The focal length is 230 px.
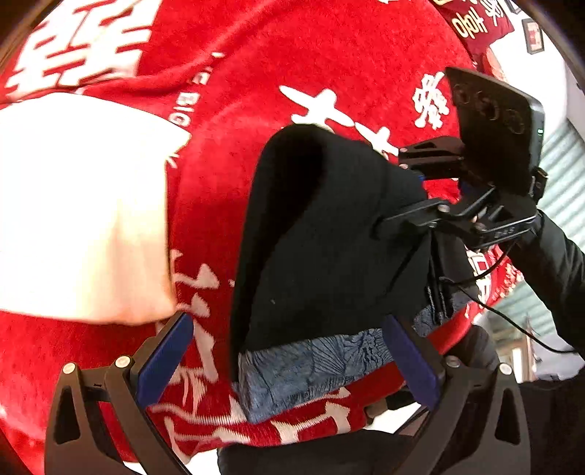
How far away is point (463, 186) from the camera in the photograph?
0.158 meters

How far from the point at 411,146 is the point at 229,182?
0.205m

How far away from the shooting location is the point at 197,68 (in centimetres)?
26.4

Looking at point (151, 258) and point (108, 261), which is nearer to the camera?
point (108, 261)

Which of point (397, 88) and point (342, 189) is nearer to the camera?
point (342, 189)

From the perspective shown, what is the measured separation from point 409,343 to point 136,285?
0.182 m

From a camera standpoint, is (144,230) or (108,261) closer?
(108,261)

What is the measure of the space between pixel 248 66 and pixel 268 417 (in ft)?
1.586

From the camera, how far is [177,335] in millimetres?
89

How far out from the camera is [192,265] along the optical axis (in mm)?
182

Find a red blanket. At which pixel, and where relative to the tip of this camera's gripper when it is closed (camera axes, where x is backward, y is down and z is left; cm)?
(329, 65), offset (-19.1, -38.6, -8.1)

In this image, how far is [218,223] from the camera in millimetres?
215

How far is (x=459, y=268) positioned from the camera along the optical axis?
293 mm

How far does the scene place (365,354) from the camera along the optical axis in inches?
6.62

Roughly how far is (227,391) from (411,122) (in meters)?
0.663

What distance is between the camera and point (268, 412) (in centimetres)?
13.0

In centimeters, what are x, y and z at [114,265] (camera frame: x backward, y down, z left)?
(-13.6, 1.3, 13.2)

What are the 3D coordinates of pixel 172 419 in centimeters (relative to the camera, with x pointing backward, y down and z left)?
(-10.6, 11.7, 7.9)
